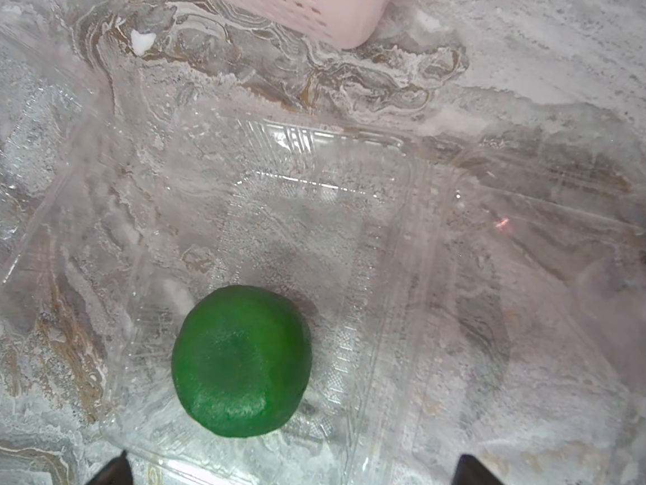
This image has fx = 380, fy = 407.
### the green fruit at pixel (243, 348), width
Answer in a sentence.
It measures about 6.5 cm.

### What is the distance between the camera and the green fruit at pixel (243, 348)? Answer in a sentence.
The camera is 17.4 cm from the green fruit at pixel (243, 348).

